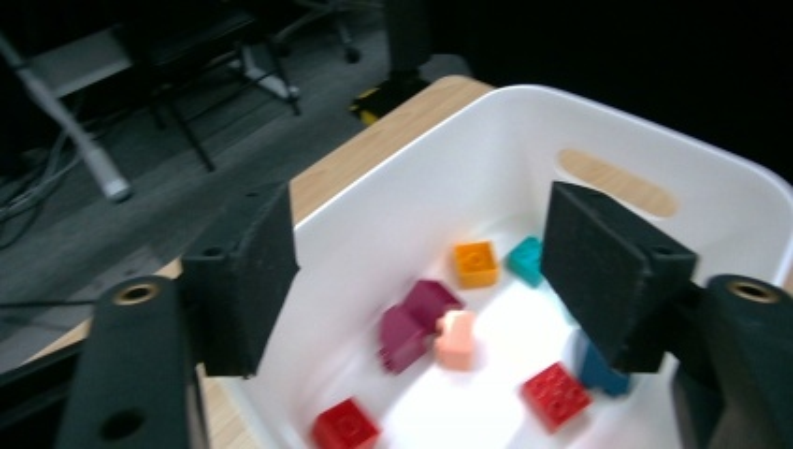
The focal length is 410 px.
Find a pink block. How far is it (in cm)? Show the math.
Position in the image: (455, 339)
Opposite edges: (455, 311), (455, 371)
Size in the image = 371 − 311 = 60 px
Actual size ≈ 4.4 cm
Distance = focal length × actual size / size in the image = 410 × 4.4 / 60 = 30.1 cm
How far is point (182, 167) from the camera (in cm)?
159.7
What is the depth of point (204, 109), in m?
1.856
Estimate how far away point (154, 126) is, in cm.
180.4
